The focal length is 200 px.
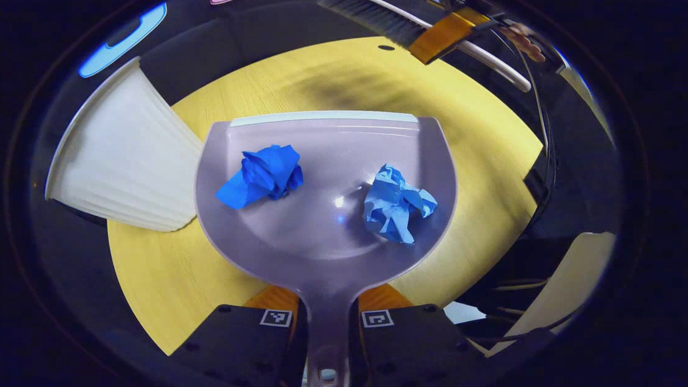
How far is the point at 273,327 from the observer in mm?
58

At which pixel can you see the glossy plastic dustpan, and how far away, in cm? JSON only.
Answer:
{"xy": [327, 231], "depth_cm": 14.4}

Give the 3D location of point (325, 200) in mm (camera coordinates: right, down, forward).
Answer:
(-14, 7, 153)

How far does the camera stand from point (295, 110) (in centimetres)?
24.7

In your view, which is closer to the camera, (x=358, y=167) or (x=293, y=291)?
(x=293, y=291)

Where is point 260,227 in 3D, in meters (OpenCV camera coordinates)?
(-0.062, 0.029, 0.136)

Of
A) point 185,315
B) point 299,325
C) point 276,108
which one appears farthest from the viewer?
point 276,108

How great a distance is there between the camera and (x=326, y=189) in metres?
0.16

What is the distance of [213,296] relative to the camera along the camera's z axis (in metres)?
0.15

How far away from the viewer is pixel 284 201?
147 millimetres

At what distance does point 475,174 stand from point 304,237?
0.21m

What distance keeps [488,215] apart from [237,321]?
24.4 centimetres

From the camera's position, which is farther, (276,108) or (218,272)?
(276,108)

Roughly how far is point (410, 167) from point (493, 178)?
137 millimetres

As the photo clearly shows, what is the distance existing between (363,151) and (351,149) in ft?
0.04

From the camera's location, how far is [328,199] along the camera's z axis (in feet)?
0.51

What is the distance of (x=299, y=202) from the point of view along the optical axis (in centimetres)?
14.9

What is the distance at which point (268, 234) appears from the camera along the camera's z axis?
136mm
